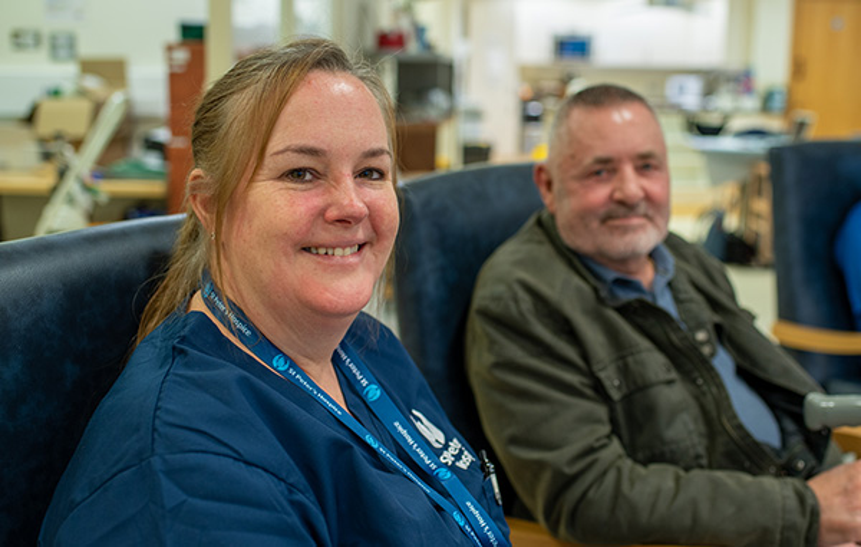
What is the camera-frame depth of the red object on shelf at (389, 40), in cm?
460.2
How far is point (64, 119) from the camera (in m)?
4.195
